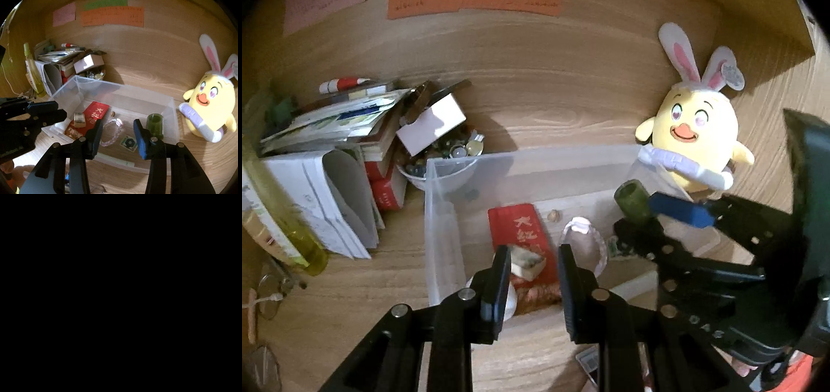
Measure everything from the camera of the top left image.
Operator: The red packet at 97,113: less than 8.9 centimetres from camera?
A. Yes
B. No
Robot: B
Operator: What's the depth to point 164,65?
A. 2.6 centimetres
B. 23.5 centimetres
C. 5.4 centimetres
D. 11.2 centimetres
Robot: B
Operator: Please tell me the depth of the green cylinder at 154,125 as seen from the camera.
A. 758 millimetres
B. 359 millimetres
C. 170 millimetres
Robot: C
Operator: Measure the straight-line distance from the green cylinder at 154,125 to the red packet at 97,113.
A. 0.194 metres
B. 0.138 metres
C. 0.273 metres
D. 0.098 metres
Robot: B
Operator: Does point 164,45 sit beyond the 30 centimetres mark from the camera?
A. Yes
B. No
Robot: B
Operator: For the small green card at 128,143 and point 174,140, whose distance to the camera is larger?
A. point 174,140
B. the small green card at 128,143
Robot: B
